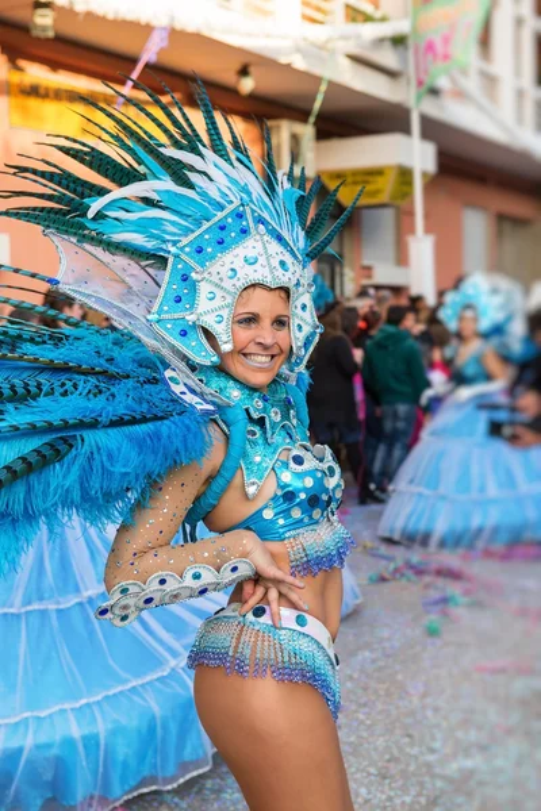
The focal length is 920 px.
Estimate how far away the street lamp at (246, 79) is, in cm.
757.8
